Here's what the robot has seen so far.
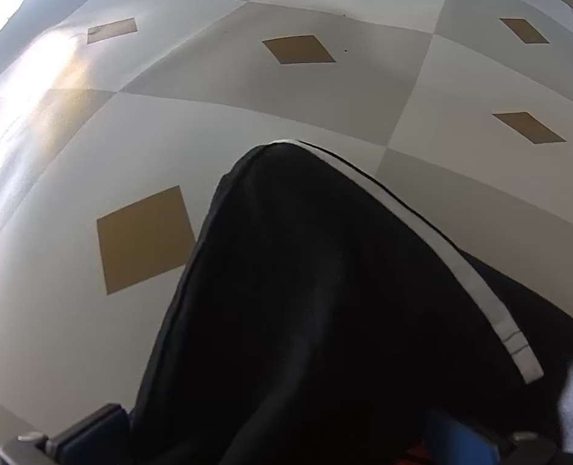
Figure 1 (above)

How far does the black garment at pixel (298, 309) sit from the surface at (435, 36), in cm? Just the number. 31.4
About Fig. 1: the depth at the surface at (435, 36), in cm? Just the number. 34.9
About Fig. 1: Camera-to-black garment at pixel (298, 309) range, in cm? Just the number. 13.5
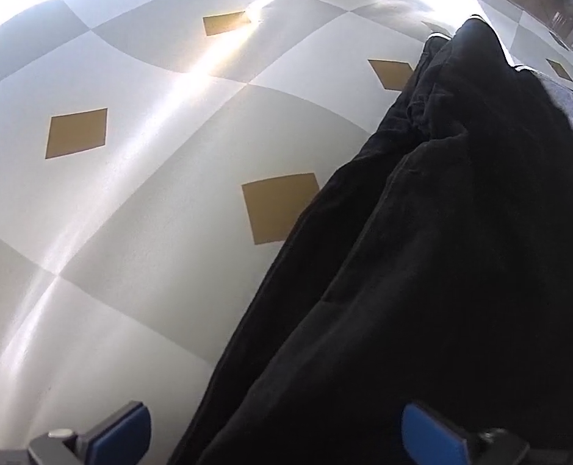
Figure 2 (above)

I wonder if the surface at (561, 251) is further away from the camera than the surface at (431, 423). yes
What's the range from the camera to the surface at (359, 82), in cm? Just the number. 33.6
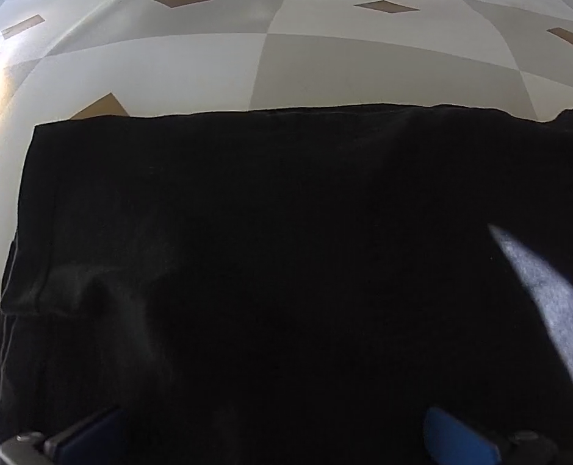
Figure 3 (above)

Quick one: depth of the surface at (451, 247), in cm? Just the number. 17.3
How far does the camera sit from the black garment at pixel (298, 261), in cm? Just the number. 16.7
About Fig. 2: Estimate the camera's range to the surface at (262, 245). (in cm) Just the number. 22.4
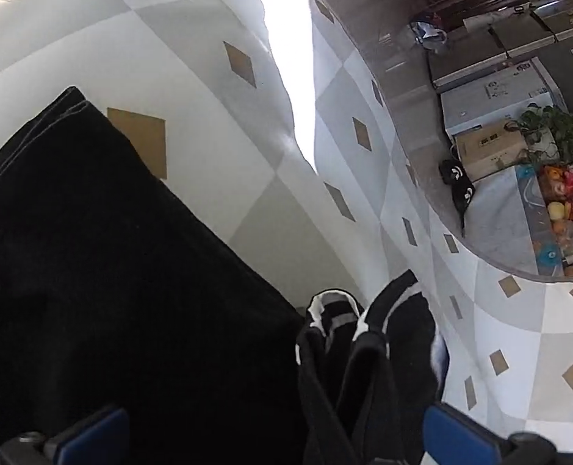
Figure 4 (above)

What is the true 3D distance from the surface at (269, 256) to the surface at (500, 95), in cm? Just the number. 255.1
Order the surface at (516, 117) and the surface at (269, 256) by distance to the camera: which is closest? surface at (269, 256)
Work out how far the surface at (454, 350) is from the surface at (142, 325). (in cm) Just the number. 49.5
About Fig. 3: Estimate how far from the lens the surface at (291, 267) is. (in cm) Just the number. 16.6
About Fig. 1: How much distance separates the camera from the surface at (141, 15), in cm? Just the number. 37.1
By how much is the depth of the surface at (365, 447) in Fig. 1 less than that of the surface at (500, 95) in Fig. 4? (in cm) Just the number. 224.2
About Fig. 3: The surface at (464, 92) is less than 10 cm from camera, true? no
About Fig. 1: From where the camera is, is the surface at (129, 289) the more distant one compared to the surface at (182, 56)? no
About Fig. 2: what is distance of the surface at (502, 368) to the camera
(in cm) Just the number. 19.9
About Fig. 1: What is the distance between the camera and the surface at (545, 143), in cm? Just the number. 26.1
